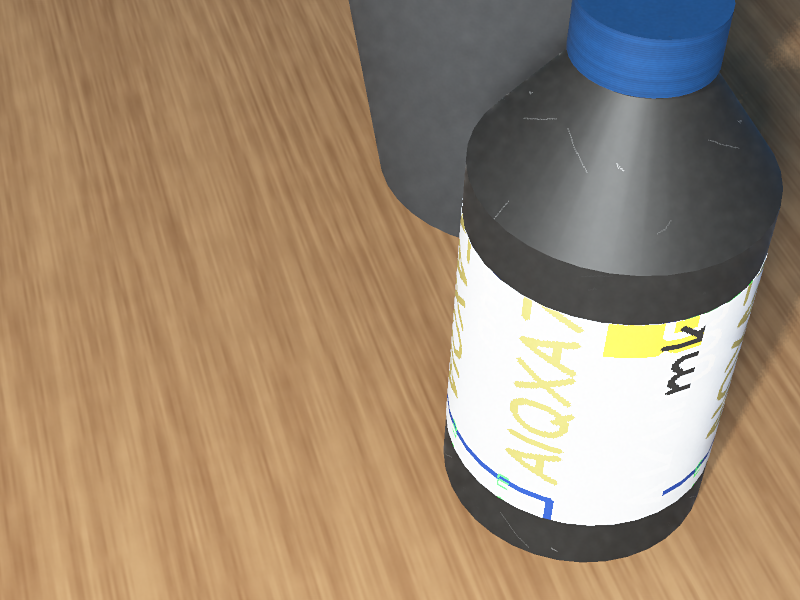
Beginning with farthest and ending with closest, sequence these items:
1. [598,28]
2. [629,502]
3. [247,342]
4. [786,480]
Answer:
1. [247,342]
2. [786,480]
3. [629,502]
4. [598,28]

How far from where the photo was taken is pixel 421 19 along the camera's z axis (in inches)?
14.09

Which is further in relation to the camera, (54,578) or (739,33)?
(739,33)

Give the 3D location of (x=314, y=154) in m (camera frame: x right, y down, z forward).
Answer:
(-0.027, -0.045, 0.445)

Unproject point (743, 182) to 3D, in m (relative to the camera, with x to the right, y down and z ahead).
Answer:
(0.067, -0.023, 0.279)

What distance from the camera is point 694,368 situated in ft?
0.98

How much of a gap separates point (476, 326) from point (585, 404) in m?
0.03

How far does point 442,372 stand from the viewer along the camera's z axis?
15.05 inches

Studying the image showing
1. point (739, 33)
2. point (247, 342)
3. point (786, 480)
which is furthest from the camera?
point (739, 33)

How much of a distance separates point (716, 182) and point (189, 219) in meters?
0.19

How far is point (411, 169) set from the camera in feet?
1.34

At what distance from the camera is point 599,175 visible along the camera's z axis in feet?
0.89

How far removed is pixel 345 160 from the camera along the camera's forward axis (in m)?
0.44

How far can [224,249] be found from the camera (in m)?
0.41

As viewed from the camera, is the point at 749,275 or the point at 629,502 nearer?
the point at 749,275

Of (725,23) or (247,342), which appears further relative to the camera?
(247,342)

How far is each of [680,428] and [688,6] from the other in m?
0.10

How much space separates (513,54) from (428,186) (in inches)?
2.57

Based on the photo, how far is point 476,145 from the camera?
11.62 inches

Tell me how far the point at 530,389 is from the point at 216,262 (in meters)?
0.14

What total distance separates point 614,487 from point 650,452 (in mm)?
13

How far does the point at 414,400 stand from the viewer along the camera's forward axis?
1.230 feet

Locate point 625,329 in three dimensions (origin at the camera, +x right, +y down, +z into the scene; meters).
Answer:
(0.045, 0.006, 0.283)
